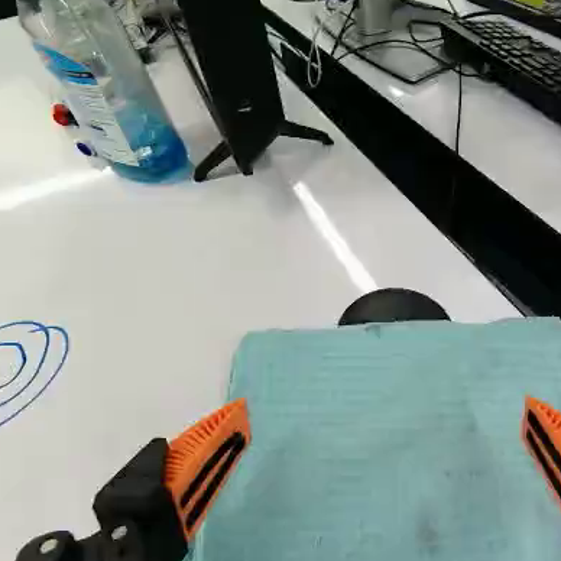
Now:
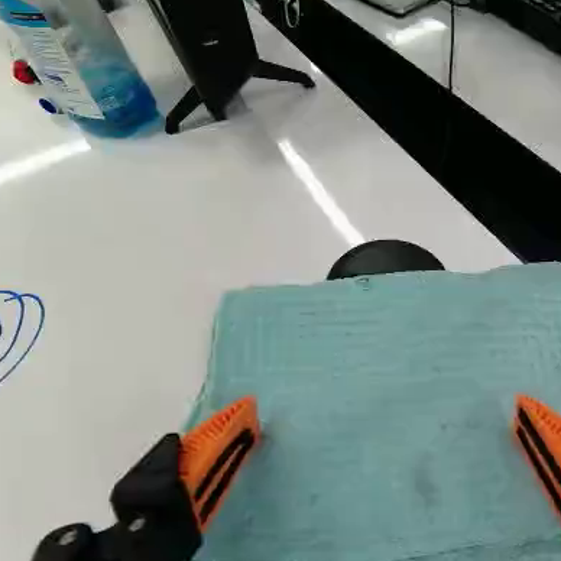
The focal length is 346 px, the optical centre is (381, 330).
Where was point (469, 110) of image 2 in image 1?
[473, 171]
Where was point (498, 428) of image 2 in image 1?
[500, 476]
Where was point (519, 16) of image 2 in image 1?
[521, 88]
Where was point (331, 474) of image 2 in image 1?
[338, 517]
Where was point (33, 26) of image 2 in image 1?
[82, 83]
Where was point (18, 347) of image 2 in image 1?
[41, 377]
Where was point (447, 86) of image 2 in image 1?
[453, 148]
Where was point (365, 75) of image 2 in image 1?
[378, 134]
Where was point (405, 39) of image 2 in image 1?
[416, 104]
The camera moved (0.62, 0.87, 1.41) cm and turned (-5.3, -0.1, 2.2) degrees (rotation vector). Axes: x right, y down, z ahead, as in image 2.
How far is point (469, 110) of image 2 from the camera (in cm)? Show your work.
Same point in image 1: (473, 171)
Lens distortion: small
Without the rotation = (473, 171) rotated by (5.3, 0.1, -2.2) degrees = (471, 127)
Shift in y = 127 - 110 = 17 px
Pixels from centre = 127 - 330 = -203 px
Depth = (focal length × move down - pixels from centre × move ahead) / shift = (346 × 0.87 - (-203) × 1.41) / 17 = (301.02 - (-286.23)) / 17 = 587.25 / 17 = 34.5 cm
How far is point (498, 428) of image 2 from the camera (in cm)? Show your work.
Same point in image 1: (500, 476)
Lens distortion: small
Without the rotation = (500, 476) rotated by (5.3, 0.1, -2.2) degrees = (501, 435)
Shift in y = 435 - 428 = 7 px, too small to triangulate
Estimated depth ≈ 18.2 cm
